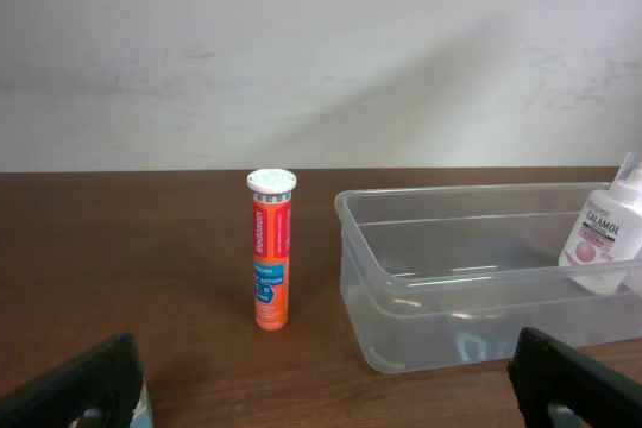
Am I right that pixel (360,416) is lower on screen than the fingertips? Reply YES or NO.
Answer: YES
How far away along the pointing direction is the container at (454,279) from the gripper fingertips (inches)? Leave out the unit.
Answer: 5.4
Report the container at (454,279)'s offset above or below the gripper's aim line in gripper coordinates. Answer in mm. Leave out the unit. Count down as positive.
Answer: 77
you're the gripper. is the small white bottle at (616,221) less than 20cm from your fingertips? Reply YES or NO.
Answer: NO
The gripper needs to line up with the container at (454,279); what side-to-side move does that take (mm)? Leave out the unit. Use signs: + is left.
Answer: -82
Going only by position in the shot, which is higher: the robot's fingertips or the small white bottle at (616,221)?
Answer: the small white bottle at (616,221)
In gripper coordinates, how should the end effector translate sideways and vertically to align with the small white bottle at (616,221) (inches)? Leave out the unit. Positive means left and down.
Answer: -10.8, 3.7
